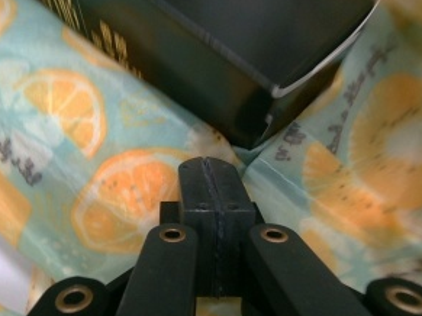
So how much further back is the bag at column 109, row 200 than pixel column 270, row 264, then?
approx. 0.032 metres
Along the viewing direction, how far away is pixel column 283, row 83?
approx. 0.085 metres
camera to pixel column 70, row 22 distance pls
approx. 0.117 metres
What's the z-distance of pixel column 112, row 19 from the camera?
approx. 0.104 metres
How far does pixel column 37, row 283 lie from the point of view of this shot?
approx. 0.089 metres
